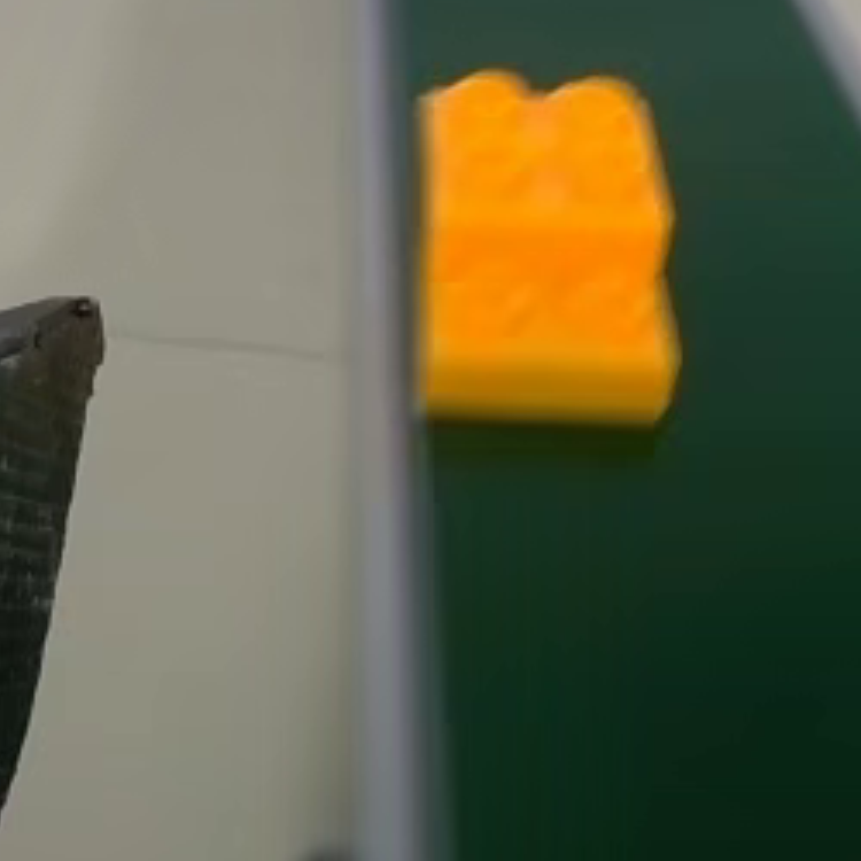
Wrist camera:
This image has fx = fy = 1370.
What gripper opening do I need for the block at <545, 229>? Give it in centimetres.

2.9cm

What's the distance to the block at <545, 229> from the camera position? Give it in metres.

0.163m

